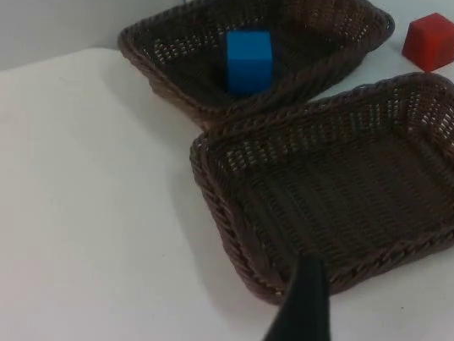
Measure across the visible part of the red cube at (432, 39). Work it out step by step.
True size ≈ 6.7 cm
Endpoints: (416, 64), (447, 19)
Apparent size = √((447 − 416)² + (64 − 19)²) = 55 px
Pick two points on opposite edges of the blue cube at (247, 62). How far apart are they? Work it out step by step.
True size ≈ 4.8 cm
Endpoints: (228, 63), (272, 62)
Apparent size = √((272 − 228)² + (63 − 62)²) = 44 px
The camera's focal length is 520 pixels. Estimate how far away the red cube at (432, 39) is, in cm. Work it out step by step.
Distance = focal length × true size / apparent size = 520 × 6.7 / 55 = 63.3 cm
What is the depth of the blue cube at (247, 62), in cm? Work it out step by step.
Distance = focal length × true size / apparent size = 520 × 4.8 / 44 = 56.7 cm
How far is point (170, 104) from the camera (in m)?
0.608
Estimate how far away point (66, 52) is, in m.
0.659
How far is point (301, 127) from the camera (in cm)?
52.7
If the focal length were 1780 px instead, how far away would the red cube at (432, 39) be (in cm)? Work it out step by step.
Distance = focal length × true size / apparent size = 1780 × 6.7 / 55 = 216.8 cm
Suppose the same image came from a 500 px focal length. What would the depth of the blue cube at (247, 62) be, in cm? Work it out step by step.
Distance = focal length × true size / apparent size = 500 × 4.8 / 44 = 54.5 cm
